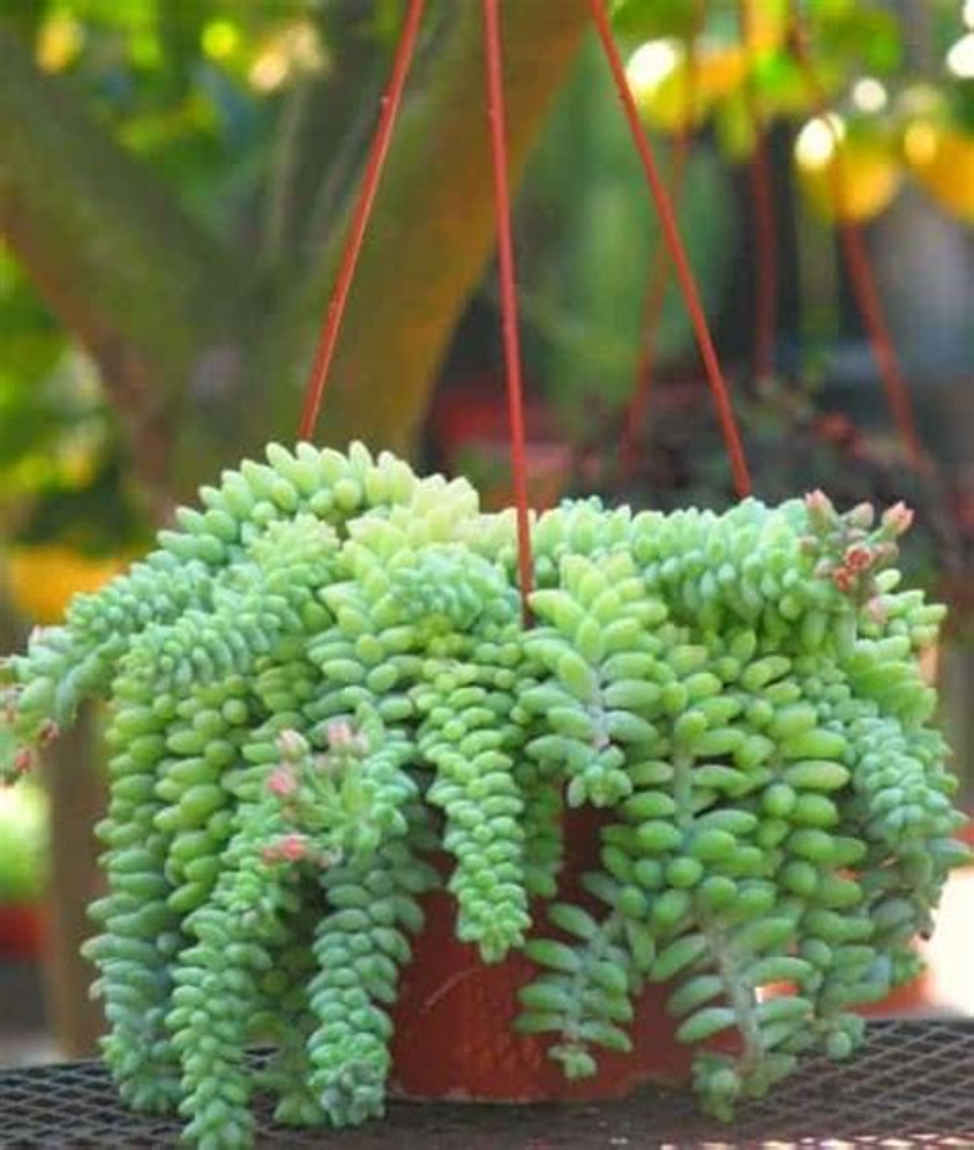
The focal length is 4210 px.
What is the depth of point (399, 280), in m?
2.239
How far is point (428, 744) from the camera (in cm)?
159.2
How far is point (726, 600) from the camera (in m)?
1.598
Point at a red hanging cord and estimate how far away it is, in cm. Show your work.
Pixel: (662, 263)
Endpoints: (625, 473), (703, 5)
Size in pixels = sqrt((703 - 625)^2 + (473 - 5)^2) = 474 px
Real size: about 25.4 cm
Distance = focal length * real size / size in pixels = 4210 * 25.4 / 474 = 225.6 cm
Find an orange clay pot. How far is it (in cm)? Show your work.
Pixel: (488, 1009)
Endpoints: (397, 1009), (672, 1027)
Size in pixels = sqrt((672 - 397)^2 + (1027 - 1009)^2) = 276 px
Real size: about 10.8 cm
Distance = focal length * real size / size in pixels = 4210 * 10.8 / 276 = 164.7 cm
